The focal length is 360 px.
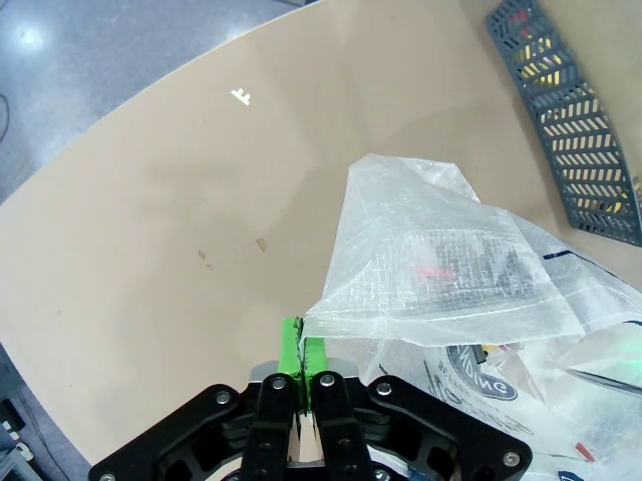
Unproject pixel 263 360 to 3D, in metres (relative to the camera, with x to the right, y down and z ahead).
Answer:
(-0.058, 0.117, 0.353)

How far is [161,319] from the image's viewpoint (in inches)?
13.29

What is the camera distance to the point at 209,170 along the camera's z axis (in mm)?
321

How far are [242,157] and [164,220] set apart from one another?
0.096 metres

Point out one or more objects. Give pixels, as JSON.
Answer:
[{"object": "shopping bag", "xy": [440, 272]}]

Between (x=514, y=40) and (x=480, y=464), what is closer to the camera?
(x=480, y=464)

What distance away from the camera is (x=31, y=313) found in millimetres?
323

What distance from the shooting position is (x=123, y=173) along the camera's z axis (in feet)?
1.027

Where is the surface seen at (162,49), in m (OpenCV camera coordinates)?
(-0.550, -0.679, 1.049)

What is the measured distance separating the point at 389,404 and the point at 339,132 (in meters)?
0.273

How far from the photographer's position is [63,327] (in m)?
0.329

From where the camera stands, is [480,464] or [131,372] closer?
[480,464]

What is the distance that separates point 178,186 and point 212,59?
12.6cm

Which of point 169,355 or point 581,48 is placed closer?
point 581,48

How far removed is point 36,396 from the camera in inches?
13.34

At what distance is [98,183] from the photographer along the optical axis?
0.312m

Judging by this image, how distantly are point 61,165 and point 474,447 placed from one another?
15.99 inches

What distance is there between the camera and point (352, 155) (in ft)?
1.080
